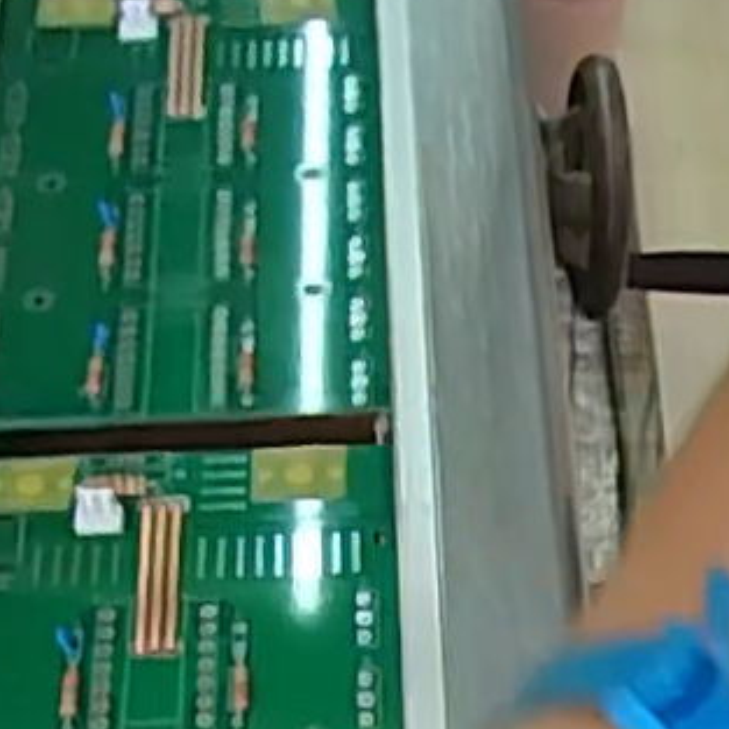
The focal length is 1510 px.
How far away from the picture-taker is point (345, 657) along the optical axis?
14.86 inches

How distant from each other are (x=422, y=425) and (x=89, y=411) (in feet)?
0.311

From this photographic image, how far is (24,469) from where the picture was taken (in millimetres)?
417

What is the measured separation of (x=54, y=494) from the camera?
0.412 meters

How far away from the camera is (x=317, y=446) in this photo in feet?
1.369

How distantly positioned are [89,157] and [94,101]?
2.5 centimetres

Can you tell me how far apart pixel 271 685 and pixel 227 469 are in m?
0.068

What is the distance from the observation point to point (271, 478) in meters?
0.413

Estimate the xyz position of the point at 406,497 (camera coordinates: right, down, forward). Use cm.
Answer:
(1.1, 3.6, 40.4)

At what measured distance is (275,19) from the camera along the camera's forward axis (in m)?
0.528

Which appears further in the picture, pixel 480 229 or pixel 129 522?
pixel 480 229

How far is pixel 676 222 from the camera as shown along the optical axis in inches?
30.55

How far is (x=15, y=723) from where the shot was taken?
37.0cm

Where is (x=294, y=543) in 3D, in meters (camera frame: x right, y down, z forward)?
(-0.018, 0.047, 0.397)

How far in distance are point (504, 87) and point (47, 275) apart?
0.152m

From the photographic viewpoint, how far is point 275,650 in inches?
14.86

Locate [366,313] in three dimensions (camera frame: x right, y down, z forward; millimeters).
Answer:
(1, -14, 447)

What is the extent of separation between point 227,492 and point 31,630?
0.207ft

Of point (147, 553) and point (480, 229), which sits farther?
point (480, 229)

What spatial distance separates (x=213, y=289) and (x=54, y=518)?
8.7 centimetres
